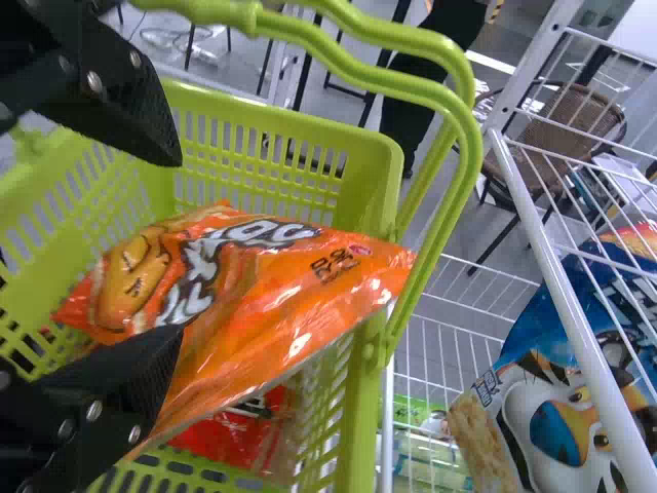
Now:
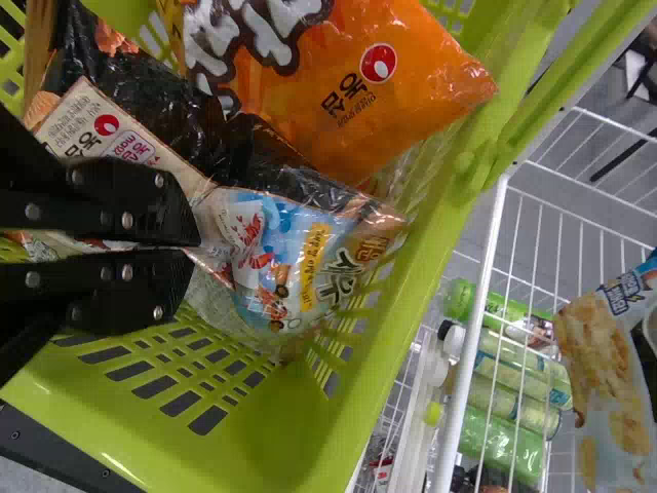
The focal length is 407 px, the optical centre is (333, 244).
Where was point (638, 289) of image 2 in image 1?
[494, 383]
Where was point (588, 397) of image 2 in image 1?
[481, 479]
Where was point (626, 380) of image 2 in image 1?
[501, 459]
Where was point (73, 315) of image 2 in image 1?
on the gripper
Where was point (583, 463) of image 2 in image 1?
out of view
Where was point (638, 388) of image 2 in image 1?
[508, 464]
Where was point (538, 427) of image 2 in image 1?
out of view
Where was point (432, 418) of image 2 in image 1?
out of view
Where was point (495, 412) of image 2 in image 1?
out of view
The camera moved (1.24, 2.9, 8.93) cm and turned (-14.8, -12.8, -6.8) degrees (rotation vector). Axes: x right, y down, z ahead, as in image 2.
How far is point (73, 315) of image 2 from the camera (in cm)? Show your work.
In image 1: it moves with the camera, so can't triangulate
Estimated depth ≈ 10.8 cm
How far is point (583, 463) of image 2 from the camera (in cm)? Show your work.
In image 1: out of view, so can't triangulate
Estimated depth ≈ 31.4 cm
